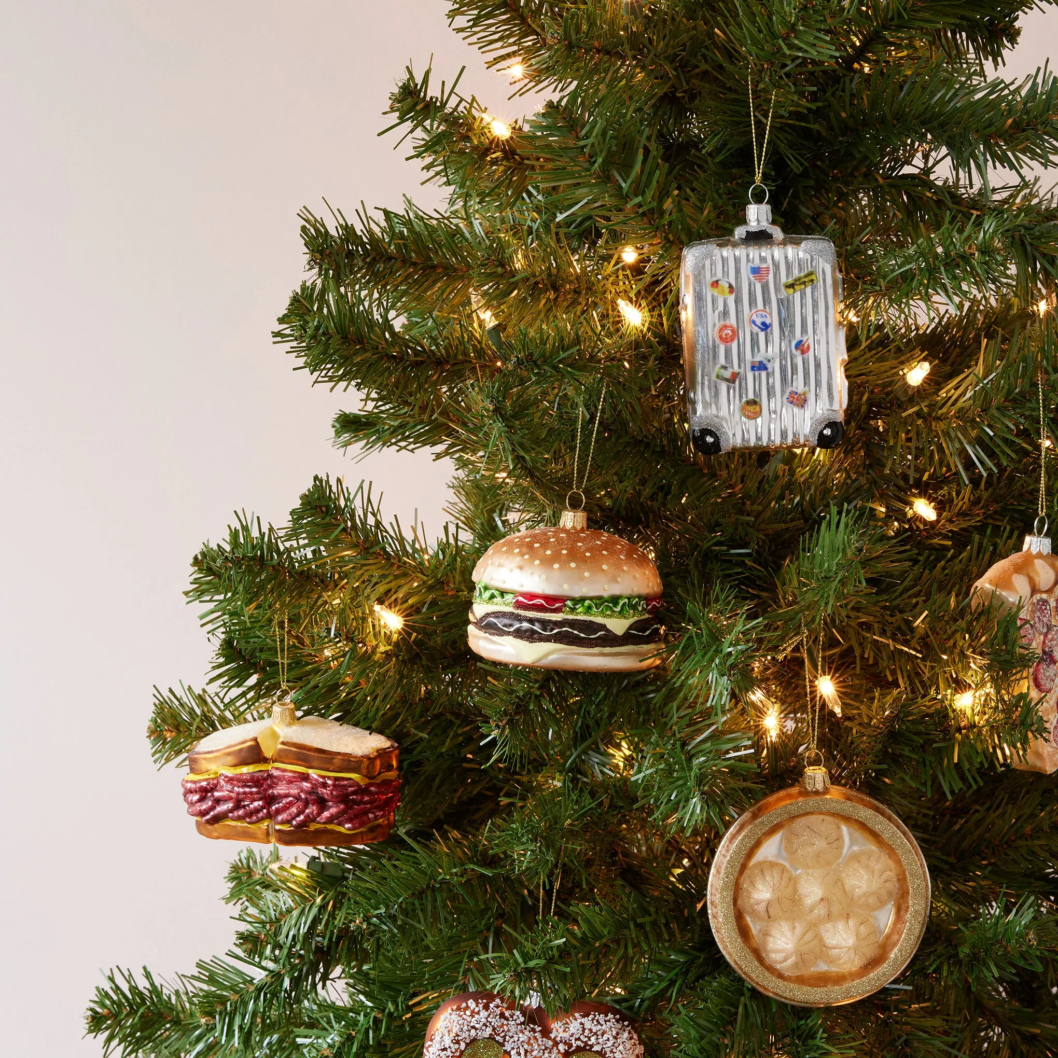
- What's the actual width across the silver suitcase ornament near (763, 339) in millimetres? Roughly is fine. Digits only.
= 74
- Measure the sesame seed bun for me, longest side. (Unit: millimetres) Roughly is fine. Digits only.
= 82
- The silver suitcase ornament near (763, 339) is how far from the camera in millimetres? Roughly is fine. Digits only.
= 794
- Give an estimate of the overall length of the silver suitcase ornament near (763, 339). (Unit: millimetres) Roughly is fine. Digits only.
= 113
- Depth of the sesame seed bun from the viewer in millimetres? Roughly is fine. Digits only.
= 779
